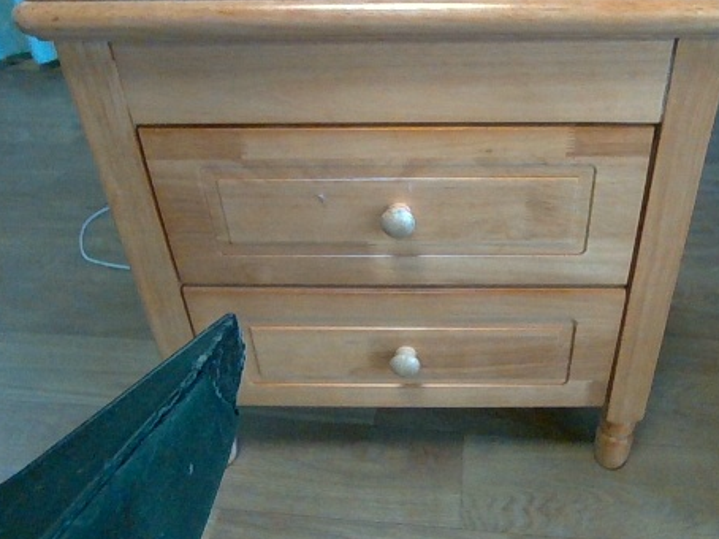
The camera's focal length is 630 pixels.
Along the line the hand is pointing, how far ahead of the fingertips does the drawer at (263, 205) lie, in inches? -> 13.1 inches
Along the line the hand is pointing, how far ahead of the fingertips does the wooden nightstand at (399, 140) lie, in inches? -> 12.9 inches
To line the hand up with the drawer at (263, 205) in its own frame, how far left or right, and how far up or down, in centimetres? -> left 14.1 centimetres / down 18.1 centimetres
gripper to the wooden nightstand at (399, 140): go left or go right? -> left
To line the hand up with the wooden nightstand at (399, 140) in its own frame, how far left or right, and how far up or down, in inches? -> left 1.4 inches / down 4.9 inches
